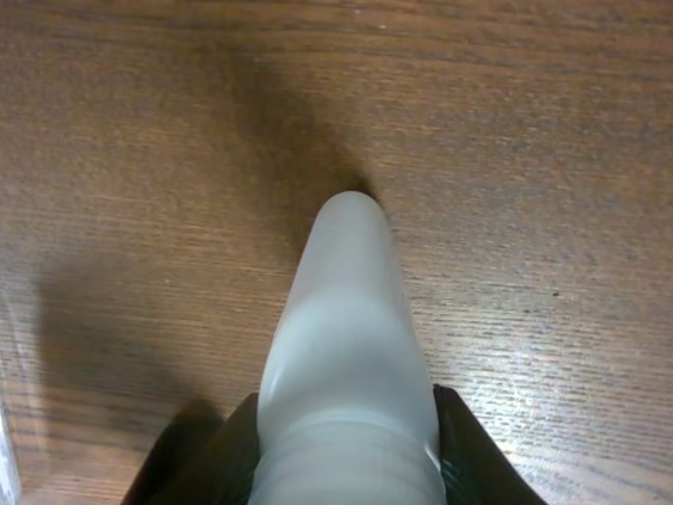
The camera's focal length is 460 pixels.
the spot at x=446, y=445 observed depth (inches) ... 3.0
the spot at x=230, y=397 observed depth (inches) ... 7.4
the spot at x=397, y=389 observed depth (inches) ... 3.2
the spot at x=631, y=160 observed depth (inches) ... 6.0
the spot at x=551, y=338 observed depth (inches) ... 6.9
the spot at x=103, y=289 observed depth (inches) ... 6.8
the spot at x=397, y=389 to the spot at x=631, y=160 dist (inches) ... 5.0
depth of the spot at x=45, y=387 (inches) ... 7.4
